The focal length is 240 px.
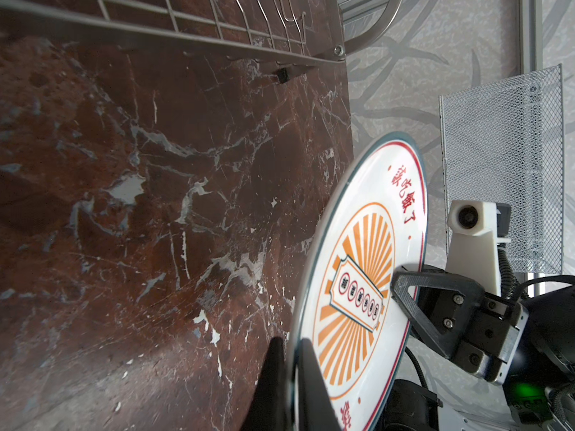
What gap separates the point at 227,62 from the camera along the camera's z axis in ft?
0.746

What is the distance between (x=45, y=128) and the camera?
0.118 m

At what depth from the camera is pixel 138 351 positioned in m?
0.149

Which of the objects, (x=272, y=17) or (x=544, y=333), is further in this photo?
(x=272, y=17)

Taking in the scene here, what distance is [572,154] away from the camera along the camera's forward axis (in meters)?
0.475

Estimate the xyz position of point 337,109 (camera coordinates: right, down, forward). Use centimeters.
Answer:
(10.9, -21.5, 51.9)

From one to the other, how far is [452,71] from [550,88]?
0.183 meters

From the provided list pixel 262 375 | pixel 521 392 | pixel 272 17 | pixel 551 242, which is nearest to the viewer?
pixel 262 375

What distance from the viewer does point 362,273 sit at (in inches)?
5.78

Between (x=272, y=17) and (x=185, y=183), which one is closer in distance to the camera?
(x=185, y=183)

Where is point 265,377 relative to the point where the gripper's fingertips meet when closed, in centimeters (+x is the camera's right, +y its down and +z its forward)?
(-1.0, -0.5, -2.1)

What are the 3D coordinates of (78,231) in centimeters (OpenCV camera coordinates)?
(-10.6, 0.8, 12.7)

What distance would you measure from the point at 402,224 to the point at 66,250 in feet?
0.655

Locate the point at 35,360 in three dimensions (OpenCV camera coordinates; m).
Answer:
(-0.111, 0.060, 0.112)

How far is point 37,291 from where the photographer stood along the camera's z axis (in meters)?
0.114

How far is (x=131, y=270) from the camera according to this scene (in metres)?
0.148

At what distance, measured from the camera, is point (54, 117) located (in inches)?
4.77

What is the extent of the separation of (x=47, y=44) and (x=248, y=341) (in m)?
0.235

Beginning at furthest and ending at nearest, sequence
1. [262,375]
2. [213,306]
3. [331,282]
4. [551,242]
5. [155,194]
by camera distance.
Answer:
1. [551,242]
2. [213,306]
3. [155,194]
4. [331,282]
5. [262,375]

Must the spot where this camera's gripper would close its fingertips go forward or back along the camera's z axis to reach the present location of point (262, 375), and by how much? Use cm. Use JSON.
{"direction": "back", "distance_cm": 1.8}

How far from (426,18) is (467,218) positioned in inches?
22.74

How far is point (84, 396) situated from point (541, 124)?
0.744 m

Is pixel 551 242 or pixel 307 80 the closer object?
pixel 307 80

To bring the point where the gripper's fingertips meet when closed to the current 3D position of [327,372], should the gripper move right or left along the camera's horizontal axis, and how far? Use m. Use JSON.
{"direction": "right", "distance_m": 0.017}

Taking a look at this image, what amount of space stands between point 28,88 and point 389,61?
693 millimetres

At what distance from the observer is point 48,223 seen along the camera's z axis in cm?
11.8

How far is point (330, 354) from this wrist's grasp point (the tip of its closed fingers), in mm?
38
